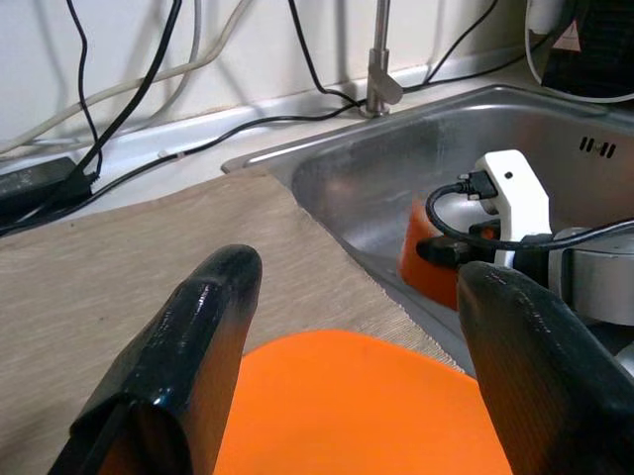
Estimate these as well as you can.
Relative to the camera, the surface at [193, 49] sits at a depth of 464 mm.
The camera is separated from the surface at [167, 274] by 319 mm.
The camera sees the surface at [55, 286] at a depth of 309 mm.
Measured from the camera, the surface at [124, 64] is 430 mm away.
